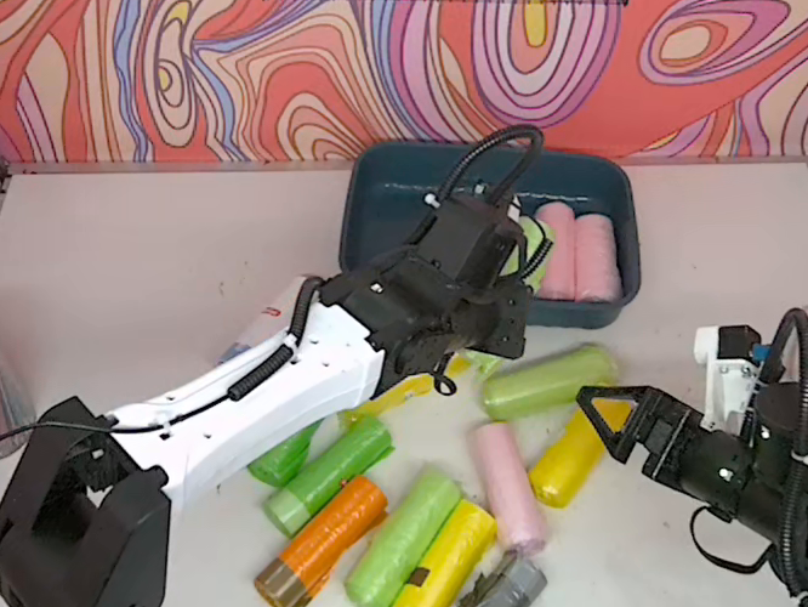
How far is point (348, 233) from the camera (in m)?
1.055
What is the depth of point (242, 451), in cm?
51.7
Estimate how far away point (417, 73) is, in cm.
115.6
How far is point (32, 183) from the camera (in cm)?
123.1
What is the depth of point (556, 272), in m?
1.056
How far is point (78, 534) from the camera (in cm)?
49.9
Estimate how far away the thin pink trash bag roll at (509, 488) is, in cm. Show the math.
Real size ≈ 13.7 cm
Endpoints: (492, 422), (526, 554)
Apparent size = √((526 - 492)² + (554 - 422)²) = 136 px
Focal length ≈ 890 px
Depth = focal length · real size / apparent size = 890 · 13.7 / 136 = 89.7 cm
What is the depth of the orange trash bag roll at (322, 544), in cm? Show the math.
Real size ≈ 15.1 cm
Endpoints: (265, 601), (380, 487)
Apparent size = √((380 - 265)² + (601 - 487)²) = 162 px
Depth = focal length · real size / apparent size = 890 · 15.1 / 162 = 83.0 cm
